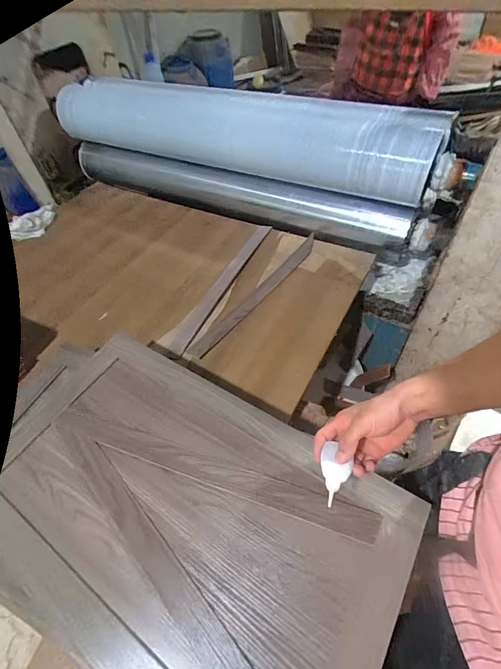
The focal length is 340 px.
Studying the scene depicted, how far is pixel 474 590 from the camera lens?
390 millimetres

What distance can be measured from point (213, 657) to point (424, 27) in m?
1.895

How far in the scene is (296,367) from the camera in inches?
31.04

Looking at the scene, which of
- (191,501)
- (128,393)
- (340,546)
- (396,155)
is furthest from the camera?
(396,155)

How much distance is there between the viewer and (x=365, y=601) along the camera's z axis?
42.2cm

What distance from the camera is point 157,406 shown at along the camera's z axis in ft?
2.058

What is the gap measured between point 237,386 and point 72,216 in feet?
3.103

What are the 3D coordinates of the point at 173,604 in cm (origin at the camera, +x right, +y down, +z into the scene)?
(-9.9, 34.8, 44.2)

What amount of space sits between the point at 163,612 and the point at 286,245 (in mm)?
896

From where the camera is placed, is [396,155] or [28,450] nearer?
[28,450]

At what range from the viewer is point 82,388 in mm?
668

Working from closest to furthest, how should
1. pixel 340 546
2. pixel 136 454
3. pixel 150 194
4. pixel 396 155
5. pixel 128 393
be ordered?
pixel 340 546
pixel 136 454
pixel 128 393
pixel 396 155
pixel 150 194

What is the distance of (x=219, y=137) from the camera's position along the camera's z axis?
44.15 inches

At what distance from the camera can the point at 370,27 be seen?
4.405 ft

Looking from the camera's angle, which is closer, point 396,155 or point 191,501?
point 191,501

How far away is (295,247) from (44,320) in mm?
727

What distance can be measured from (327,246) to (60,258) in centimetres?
94.6

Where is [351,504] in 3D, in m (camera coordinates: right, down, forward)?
(0.145, 0.246, 0.494)

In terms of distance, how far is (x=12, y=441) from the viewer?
23.89 inches

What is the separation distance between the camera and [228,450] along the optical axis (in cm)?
56.2

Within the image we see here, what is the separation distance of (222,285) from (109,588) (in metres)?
0.702

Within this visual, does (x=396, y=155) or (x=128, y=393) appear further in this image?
(x=396, y=155)

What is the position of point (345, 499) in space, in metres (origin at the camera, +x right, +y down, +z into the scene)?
(0.138, 0.241, 0.498)
